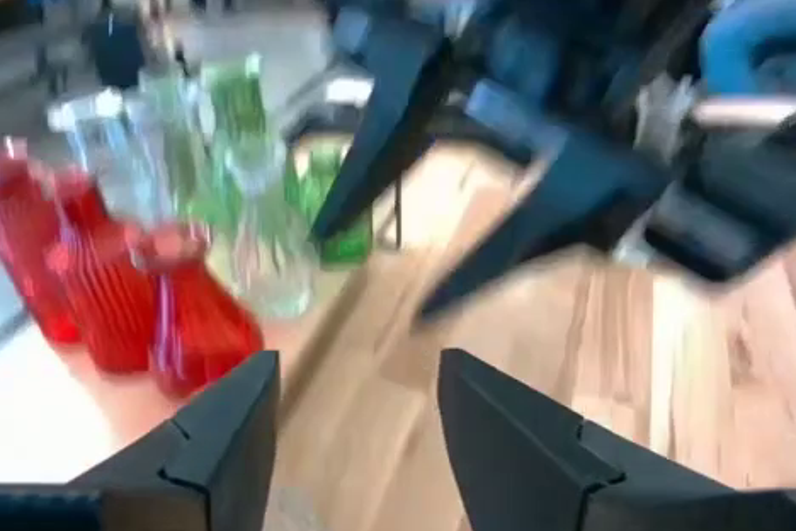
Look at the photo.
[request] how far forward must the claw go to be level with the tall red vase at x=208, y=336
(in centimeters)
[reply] 17.0 cm
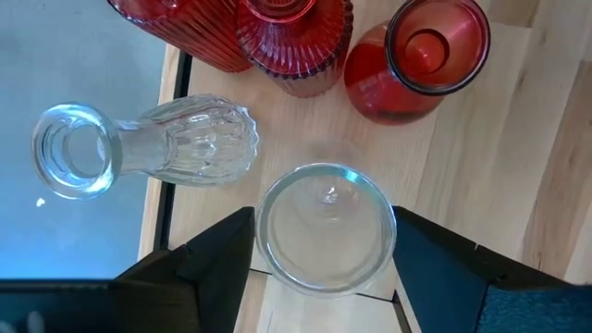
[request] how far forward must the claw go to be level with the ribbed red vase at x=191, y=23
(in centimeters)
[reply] 5.5 cm
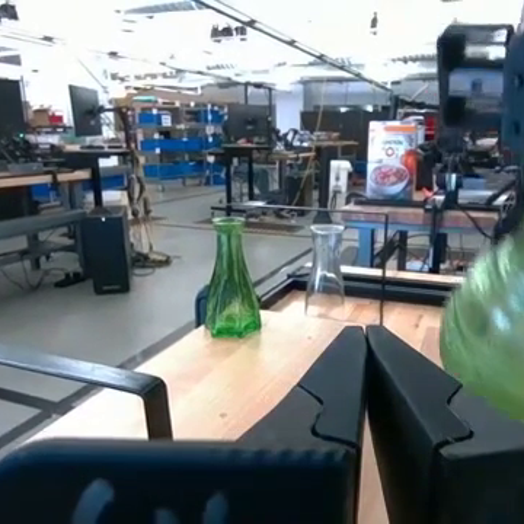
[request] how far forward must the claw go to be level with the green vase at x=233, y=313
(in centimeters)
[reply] 38.0 cm
